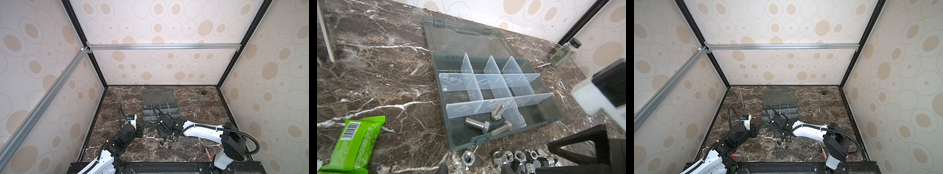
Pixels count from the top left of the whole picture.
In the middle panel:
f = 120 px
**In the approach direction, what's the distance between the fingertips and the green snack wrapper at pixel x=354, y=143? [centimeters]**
6.6

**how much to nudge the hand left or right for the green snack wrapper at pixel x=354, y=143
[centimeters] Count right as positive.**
-16.3

